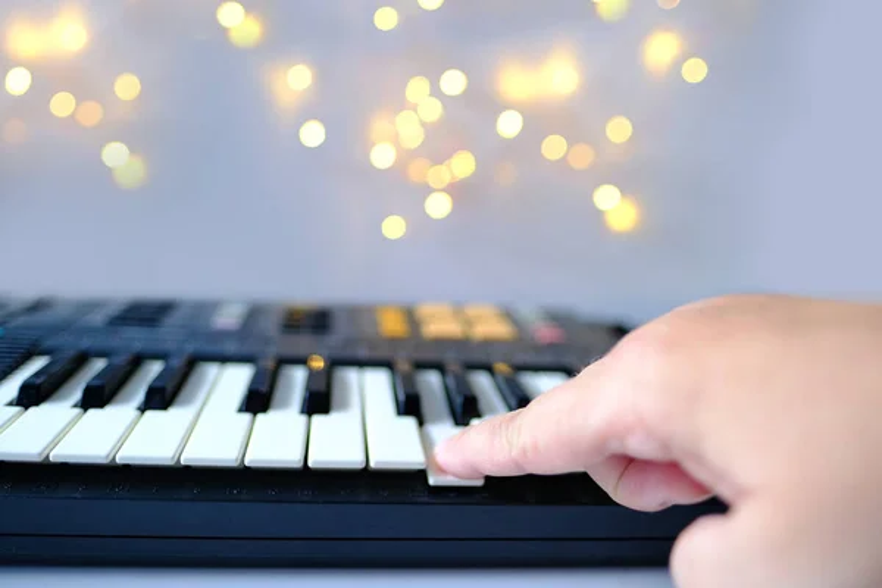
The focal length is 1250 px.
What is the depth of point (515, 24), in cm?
58.0
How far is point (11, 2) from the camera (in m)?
0.539
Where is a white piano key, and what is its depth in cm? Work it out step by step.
Location: (222, 421)
Endpoints: (206, 465), (243, 363)
Apparent span = √((243 - 206)² + (465 - 363)²) = 109 px
Physical span ≈ 3.6 cm
Distance from the camera = focal length × physical span / apparent span = 1250 × 3.6 / 109 = 41.3 cm
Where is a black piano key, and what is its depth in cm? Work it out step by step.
Location: (49, 378)
Endpoints: (18, 404), (81, 352)
Apparent span = √((81 - 18)² + (404 - 352)²) = 82 px
Physical span ≈ 2.9 cm
Distance from the camera = focal length × physical span / apparent span = 1250 × 2.9 / 82 = 44.2 cm
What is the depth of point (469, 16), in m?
0.578
